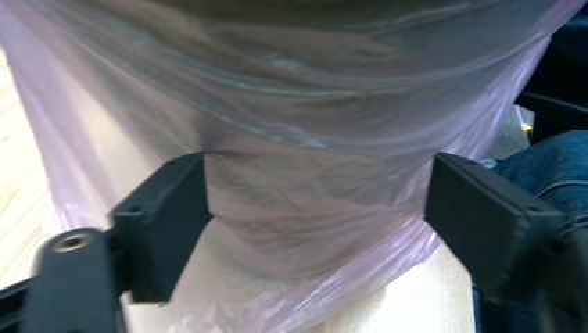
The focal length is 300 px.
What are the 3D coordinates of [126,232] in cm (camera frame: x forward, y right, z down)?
(6.6, -3.7, 1.5)

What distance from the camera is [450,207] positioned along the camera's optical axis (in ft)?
0.283

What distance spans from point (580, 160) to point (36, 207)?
0.406m

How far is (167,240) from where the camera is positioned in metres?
0.074

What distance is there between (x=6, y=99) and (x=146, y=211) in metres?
0.384

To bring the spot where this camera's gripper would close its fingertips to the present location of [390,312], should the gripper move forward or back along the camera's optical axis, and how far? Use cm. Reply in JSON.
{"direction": "forward", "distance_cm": 8.0}

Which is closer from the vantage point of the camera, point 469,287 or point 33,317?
point 33,317

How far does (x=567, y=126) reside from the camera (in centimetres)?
37.8

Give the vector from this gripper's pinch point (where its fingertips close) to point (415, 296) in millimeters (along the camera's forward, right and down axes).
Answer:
(87, 71, 79)

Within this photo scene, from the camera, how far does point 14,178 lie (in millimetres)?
253

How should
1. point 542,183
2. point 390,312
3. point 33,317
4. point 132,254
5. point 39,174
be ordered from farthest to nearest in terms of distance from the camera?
1. point 39,174
2. point 542,183
3. point 390,312
4. point 132,254
5. point 33,317

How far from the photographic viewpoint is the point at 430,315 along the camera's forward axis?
192mm

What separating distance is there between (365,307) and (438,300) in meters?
0.050

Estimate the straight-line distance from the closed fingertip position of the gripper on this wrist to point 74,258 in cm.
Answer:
7.7

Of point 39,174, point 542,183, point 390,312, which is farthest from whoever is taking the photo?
point 39,174

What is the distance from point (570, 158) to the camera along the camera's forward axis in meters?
0.216

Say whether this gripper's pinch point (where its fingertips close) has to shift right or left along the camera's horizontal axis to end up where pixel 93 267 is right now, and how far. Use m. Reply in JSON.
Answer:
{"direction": "left", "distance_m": 0.048}

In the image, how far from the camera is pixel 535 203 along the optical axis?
6.8 centimetres

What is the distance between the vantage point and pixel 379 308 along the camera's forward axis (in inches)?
7.66

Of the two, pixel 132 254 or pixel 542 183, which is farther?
pixel 542 183

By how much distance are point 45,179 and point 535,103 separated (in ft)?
1.803

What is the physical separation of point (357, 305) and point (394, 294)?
0.090 feet

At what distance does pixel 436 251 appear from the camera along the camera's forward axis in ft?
0.727

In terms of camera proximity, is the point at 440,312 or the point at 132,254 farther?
the point at 440,312

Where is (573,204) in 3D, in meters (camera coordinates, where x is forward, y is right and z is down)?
(0.182, 0.170, 0.023)

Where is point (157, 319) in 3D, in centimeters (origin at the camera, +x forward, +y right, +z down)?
(18.3, -8.4, 9.4)
